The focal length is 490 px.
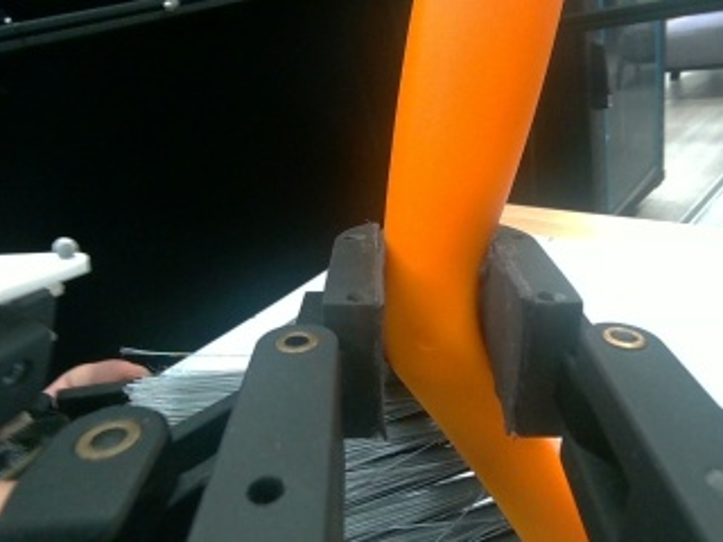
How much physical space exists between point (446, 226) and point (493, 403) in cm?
3.8

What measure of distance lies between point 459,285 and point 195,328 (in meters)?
1.11

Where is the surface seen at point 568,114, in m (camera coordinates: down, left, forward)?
(-0.451, -0.592, 1.366)

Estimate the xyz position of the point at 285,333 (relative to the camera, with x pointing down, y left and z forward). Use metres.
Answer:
(0.009, 0.011, 0.074)

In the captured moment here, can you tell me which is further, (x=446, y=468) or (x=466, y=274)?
(x=446, y=468)

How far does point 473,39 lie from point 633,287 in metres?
0.38

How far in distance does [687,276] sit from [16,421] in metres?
0.44

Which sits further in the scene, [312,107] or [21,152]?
[312,107]

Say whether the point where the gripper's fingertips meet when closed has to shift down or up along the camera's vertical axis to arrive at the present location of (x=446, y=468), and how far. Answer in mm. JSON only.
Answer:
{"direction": "down", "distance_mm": 110}

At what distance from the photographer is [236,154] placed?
1.10 m

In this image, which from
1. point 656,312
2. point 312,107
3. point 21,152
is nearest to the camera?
point 656,312

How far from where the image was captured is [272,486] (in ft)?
0.16

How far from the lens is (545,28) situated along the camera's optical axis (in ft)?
0.25

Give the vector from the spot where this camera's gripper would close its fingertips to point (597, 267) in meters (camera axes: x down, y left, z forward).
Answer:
(-0.010, -0.196, 0.316)

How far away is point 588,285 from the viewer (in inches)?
16.06

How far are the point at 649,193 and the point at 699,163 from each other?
1.648ft

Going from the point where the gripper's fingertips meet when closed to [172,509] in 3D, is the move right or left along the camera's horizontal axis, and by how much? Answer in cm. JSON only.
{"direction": "left", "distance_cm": 3.9}

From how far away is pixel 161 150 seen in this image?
1.03 meters

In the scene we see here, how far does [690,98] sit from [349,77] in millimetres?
2858

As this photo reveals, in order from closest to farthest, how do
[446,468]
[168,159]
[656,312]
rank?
1. [446,468]
2. [656,312]
3. [168,159]

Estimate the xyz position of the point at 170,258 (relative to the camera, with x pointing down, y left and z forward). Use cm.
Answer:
(-2.7, 40.5, 107.6)

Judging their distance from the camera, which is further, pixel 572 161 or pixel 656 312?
pixel 572 161

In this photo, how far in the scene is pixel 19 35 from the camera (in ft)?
2.87

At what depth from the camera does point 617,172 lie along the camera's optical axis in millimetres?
1605

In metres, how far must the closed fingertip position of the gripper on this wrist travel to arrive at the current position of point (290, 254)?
1.12

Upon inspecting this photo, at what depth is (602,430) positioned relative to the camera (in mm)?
66

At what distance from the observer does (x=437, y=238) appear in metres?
0.09
